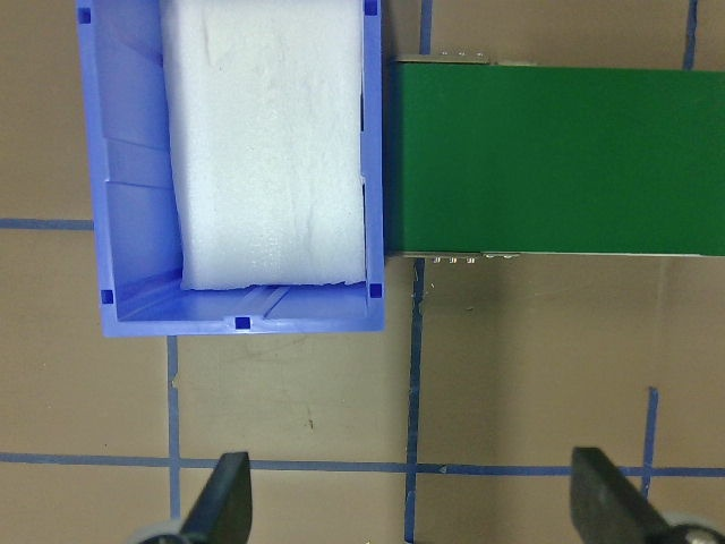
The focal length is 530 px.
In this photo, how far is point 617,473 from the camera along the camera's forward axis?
127 millimetres

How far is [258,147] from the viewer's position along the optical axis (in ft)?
1.506

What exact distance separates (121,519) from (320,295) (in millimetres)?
331

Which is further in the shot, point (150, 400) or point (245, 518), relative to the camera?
point (150, 400)

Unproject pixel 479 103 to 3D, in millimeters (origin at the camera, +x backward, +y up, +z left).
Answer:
(-421, 136, -91)

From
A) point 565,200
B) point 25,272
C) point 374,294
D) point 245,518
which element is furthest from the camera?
point 25,272

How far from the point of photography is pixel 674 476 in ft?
1.760

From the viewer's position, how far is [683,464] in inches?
21.04

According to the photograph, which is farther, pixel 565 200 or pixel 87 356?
pixel 87 356

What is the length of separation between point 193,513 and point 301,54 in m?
0.413

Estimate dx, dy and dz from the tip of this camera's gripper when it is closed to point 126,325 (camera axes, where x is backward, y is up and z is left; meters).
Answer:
(-0.212, 0.021, 0.182)

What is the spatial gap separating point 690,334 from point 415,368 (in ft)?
0.897

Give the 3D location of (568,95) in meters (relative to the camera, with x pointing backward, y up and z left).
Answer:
(-0.420, 0.143, -0.162)

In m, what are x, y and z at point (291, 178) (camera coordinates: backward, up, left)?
(-0.462, 0.084, 0.065)

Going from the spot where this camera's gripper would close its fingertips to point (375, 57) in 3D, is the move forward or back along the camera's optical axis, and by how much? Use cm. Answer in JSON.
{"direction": "forward", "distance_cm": 18.9}

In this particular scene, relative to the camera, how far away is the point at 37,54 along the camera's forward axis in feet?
1.585

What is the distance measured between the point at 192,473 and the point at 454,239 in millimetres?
357

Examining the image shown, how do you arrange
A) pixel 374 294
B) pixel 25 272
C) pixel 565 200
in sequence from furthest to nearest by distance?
1. pixel 25 272
2. pixel 565 200
3. pixel 374 294

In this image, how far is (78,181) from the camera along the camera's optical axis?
1.635ft

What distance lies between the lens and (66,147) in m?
0.494

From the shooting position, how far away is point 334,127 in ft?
1.500

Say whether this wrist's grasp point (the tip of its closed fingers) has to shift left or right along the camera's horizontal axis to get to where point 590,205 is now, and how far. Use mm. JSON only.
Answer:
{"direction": "right", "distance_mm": 172}

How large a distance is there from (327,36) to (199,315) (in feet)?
0.843

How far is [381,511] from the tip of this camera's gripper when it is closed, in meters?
0.425

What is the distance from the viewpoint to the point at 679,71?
0.417 metres

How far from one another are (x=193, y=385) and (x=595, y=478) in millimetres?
461

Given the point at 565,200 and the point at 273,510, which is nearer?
the point at 565,200
